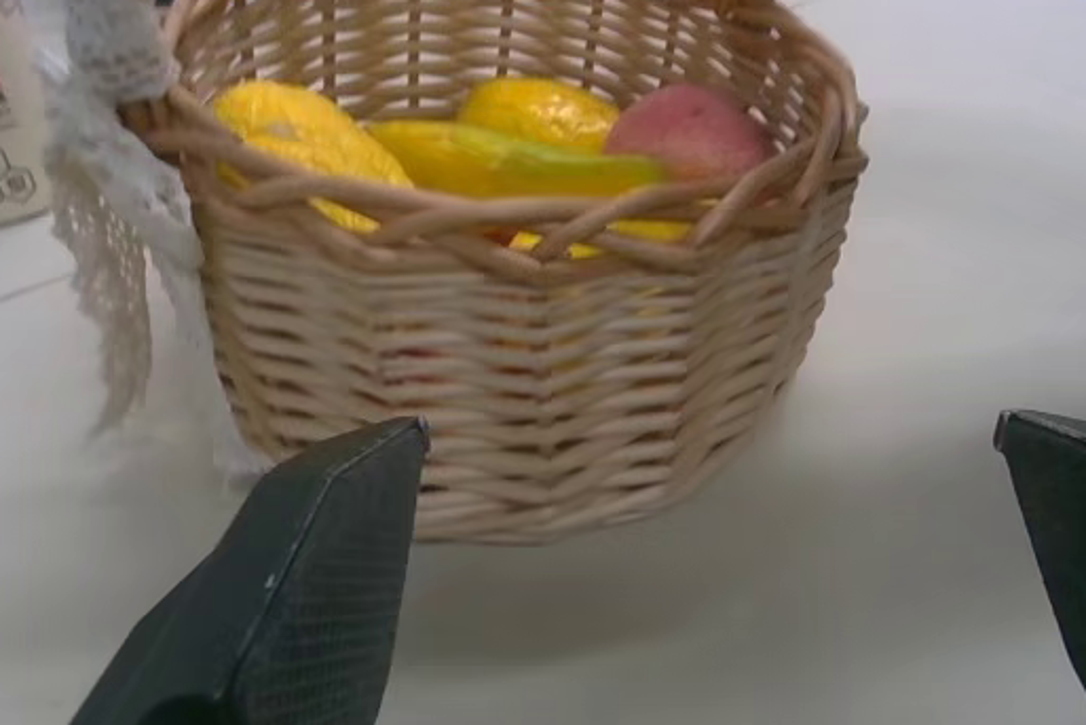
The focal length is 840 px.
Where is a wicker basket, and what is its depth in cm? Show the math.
Location: (584, 387)
Edge pixels: (205, 248), (847, 220)
Apparent size = sqrt((847 - 205)^2 + (248 - 220)^2) = 643 px
Actual size ≈ 14.9 cm
Depth = focal length * actual size / apparent size = 840 * 14.9 / 643 = 19.5 cm
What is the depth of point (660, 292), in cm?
17.2
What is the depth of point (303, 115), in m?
0.20
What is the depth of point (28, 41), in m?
0.30
